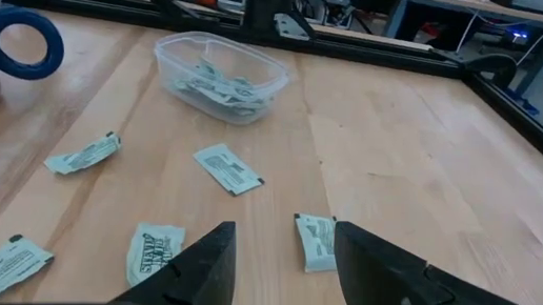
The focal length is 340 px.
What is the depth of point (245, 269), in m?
0.223
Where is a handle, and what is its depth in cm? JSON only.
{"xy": [9, 16], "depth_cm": 29.4}
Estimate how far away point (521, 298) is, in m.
0.242
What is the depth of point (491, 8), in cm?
189.0
